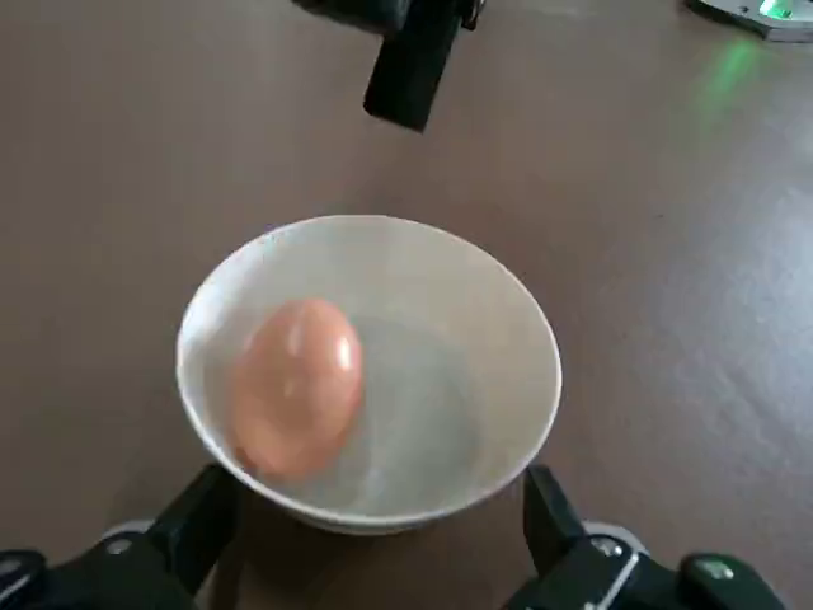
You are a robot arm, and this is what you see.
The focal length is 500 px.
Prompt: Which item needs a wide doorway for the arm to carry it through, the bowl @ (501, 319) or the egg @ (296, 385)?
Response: the bowl

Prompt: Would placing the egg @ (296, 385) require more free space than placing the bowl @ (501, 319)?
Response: no

